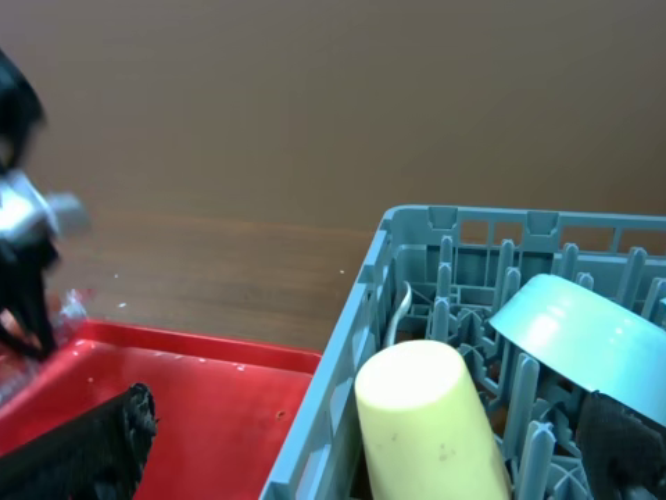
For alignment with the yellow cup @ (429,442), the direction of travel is right.
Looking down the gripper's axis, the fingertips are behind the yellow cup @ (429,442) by 8 cm.
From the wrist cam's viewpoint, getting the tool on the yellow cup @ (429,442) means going down.
